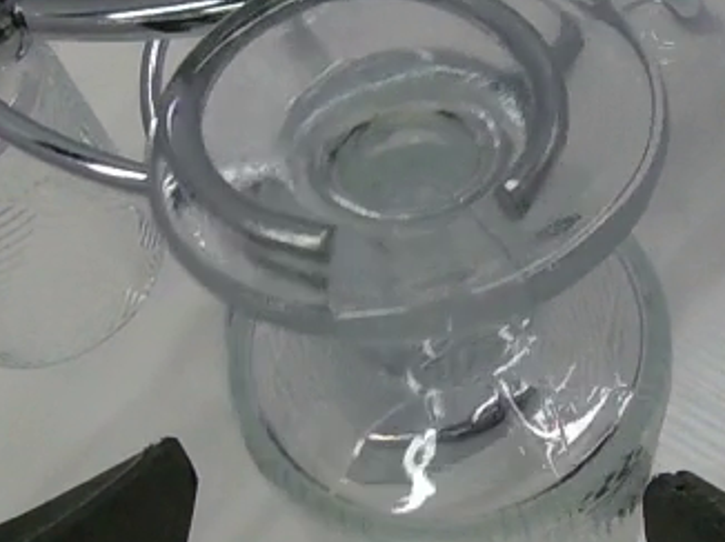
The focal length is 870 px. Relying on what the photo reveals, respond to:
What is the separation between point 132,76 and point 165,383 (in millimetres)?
179

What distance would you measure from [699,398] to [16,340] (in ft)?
0.80

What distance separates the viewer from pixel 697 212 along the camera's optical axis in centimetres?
37.2

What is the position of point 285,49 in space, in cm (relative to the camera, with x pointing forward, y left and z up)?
(12.6, 1.0, 3.0)

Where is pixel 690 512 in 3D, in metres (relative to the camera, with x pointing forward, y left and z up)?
(0.117, -0.047, -0.034)

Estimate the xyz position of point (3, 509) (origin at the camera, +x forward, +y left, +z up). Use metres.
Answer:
(0.366, 0.150, -0.100)

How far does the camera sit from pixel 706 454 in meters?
0.32

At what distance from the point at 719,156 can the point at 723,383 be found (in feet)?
0.36

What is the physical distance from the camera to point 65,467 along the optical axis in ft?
1.22

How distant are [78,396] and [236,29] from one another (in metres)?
0.30

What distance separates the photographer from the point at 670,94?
1.330ft

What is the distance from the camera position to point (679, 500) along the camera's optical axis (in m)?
0.12

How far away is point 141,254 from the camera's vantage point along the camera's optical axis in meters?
0.25

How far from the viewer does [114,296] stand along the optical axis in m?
0.25

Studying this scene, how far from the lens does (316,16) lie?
0.13 meters

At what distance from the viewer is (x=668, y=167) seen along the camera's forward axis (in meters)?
0.39
